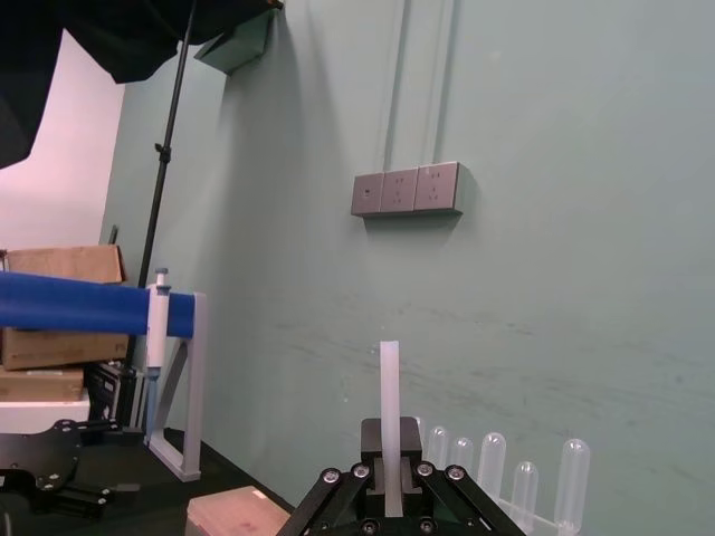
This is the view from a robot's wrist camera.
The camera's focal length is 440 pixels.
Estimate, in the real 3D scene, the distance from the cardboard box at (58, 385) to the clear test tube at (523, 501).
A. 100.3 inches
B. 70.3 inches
B

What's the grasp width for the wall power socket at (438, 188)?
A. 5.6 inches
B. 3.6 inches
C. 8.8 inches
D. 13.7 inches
B

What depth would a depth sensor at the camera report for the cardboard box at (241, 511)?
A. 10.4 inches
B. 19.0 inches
B

